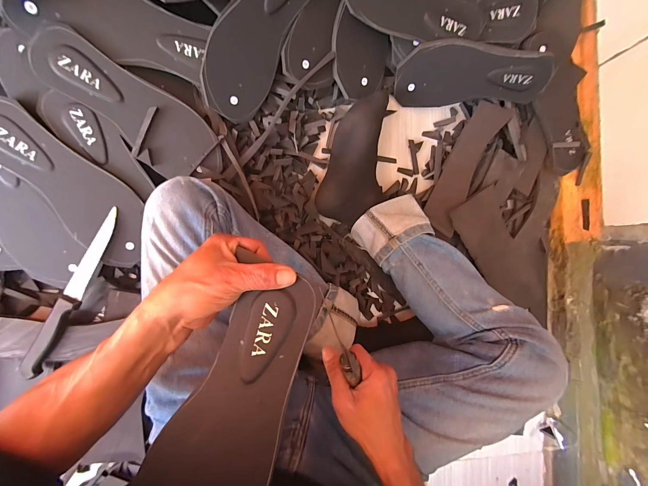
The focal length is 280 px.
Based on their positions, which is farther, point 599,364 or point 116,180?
point 599,364

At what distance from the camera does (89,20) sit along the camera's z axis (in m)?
0.36

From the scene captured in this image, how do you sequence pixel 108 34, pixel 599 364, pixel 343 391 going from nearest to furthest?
1. pixel 343 391
2. pixel 108 34
3. pixel 599 364

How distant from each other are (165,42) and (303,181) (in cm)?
26.9

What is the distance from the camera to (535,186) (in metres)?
0.55

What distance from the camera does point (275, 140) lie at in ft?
1.56

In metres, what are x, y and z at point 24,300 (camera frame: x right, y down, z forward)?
(-0.454, 0.087, 0.430)

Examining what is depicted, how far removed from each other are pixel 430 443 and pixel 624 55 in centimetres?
70.8

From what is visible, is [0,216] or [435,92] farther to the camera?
[435,92]

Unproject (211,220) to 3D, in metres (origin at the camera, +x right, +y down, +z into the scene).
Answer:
(-0.144, -0.028, 0.363)

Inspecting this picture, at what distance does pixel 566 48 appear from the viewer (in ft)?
1.69

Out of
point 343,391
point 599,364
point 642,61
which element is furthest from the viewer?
point 599,364

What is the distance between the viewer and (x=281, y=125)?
47.4 cm

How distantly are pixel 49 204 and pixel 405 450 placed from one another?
0.55 metres

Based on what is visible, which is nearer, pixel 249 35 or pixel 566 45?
pixel 249 35

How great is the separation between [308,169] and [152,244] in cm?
27.6

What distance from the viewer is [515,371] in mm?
366

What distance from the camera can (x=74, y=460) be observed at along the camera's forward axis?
0.837 feet

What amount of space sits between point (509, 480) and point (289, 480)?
52.5 cm

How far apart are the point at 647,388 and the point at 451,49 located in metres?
0.64

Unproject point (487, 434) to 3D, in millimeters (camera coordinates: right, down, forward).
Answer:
(215, 253, 373)

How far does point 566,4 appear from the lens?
499mm

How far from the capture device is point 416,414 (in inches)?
15.25
